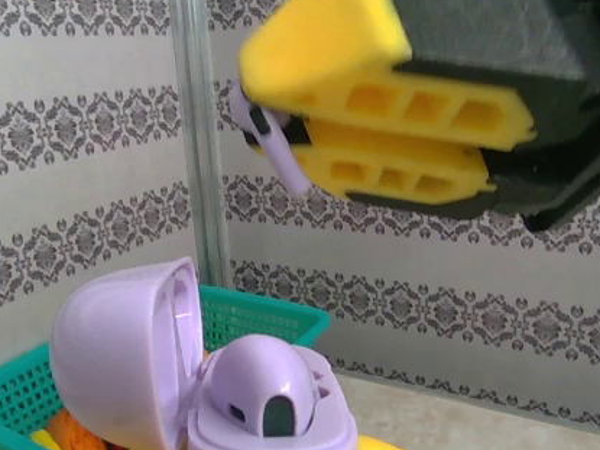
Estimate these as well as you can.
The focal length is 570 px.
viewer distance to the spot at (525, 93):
4.7 inches
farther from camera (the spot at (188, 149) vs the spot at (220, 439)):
The spot at (188, 149)
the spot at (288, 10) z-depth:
5.1 inches
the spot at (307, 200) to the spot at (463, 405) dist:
13.0 inches
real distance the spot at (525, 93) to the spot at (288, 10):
2.1 inches
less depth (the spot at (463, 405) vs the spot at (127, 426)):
The spot at (127, 426)
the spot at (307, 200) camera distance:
31.2 inches
